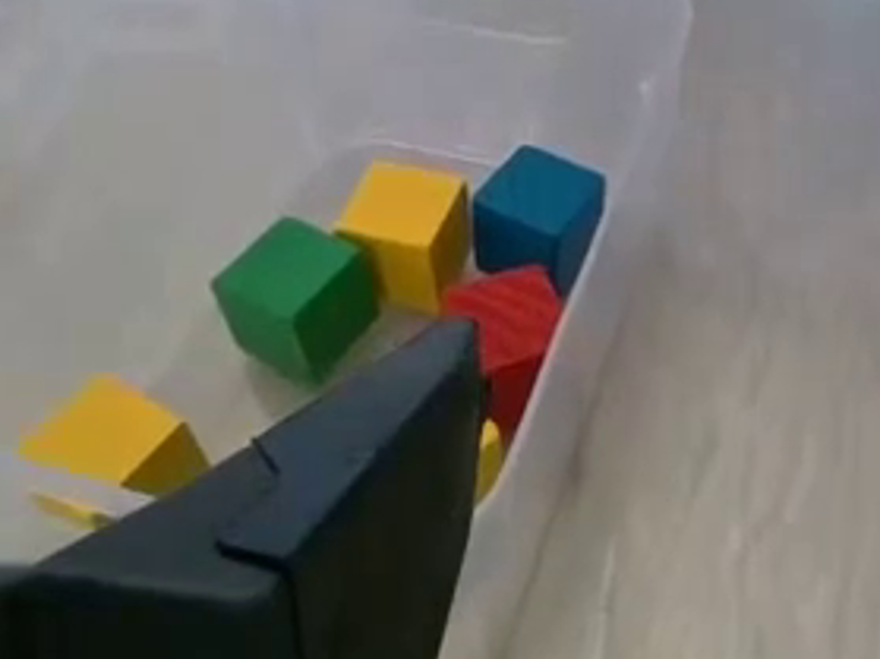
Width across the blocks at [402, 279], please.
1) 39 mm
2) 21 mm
1)
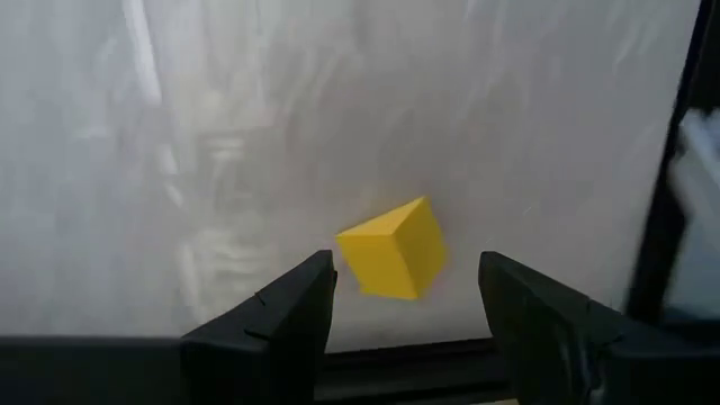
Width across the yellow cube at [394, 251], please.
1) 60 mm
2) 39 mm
2)
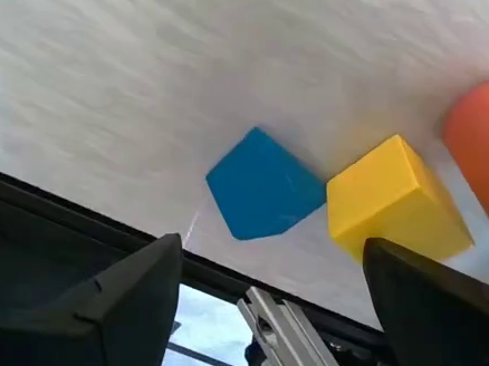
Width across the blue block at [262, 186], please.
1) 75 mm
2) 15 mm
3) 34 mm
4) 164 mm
3)
